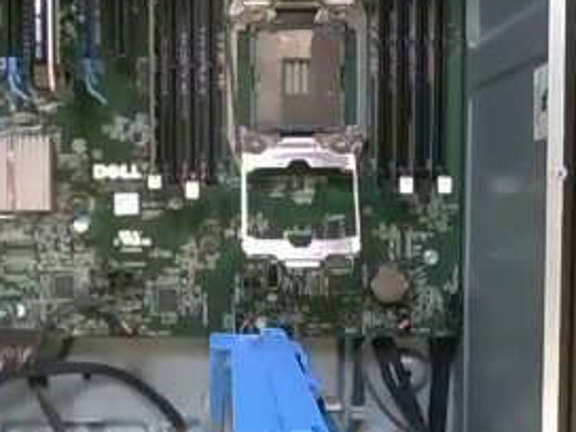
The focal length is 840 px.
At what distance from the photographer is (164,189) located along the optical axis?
46.6cm

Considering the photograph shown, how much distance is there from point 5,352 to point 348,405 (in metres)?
0.203

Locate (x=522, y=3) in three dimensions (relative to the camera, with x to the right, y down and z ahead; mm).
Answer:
(103, -94, 390)

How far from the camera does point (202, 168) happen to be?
0.466 metres

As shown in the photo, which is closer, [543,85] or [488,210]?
[543,85]

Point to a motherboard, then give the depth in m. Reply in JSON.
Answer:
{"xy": [168, 92], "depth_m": 0.466}

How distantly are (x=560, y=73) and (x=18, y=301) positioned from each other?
1.006 ft

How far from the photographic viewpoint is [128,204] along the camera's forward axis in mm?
466

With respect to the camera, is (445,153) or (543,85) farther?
(445,153)

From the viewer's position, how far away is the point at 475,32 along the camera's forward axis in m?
0.475

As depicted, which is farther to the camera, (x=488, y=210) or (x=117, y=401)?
(x=117, y=401)

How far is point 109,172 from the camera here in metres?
0.466

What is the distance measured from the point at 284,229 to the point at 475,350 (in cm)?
12.3

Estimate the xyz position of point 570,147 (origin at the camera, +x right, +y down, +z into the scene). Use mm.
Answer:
(108, -26, 337)

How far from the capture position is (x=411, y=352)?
0.501 meters

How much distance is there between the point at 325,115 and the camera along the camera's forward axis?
0.471m

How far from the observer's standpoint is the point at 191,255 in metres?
0.470

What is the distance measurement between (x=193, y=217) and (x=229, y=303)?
0.053 metres
